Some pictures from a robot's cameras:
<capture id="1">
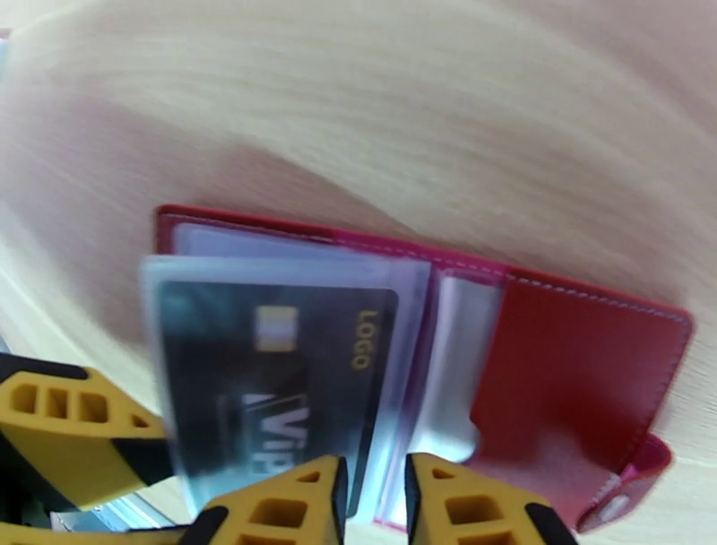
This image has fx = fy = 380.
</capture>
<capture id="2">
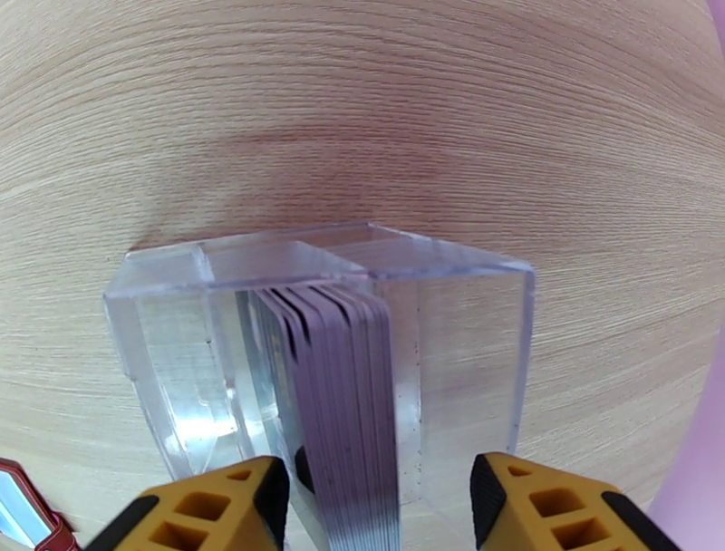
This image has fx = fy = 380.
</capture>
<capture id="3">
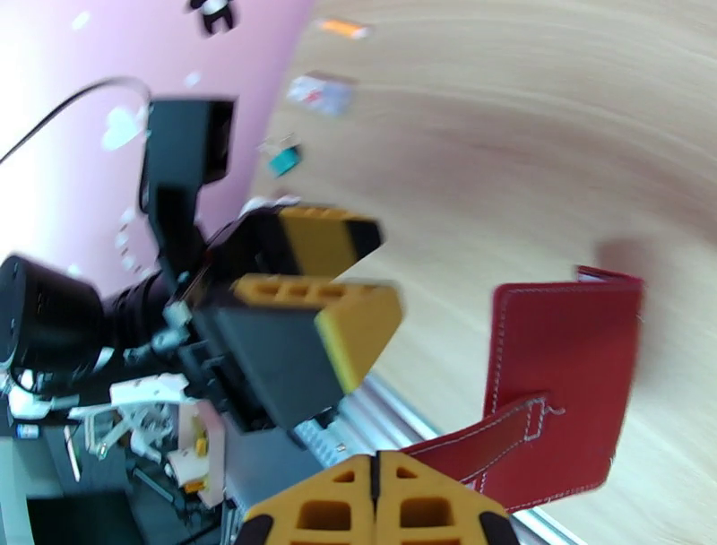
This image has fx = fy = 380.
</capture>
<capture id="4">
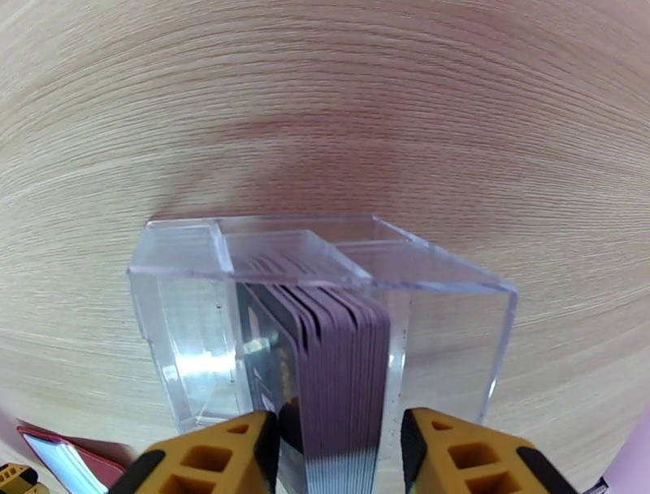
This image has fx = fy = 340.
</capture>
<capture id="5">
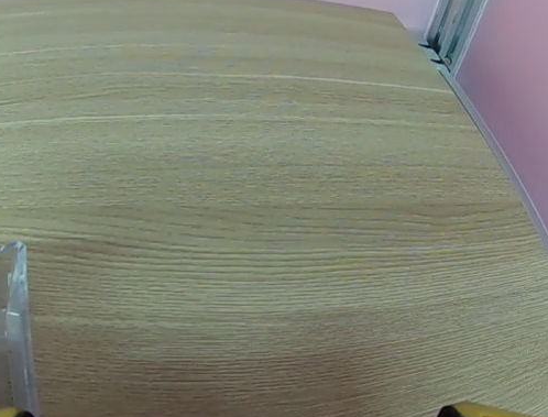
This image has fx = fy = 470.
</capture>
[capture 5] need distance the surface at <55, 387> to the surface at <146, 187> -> around 112mm
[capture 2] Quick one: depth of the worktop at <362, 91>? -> around 116mm
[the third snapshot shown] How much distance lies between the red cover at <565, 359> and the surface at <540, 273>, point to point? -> around 118mm
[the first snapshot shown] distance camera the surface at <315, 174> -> around 91mm
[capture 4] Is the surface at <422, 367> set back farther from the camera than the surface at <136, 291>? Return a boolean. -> true
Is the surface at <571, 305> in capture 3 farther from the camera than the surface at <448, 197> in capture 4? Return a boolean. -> true
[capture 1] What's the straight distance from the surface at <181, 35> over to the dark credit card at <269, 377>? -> around 108mm
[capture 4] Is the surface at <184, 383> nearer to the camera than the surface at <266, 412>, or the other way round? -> the surface at <266, 412>
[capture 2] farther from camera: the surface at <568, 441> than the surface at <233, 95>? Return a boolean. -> true
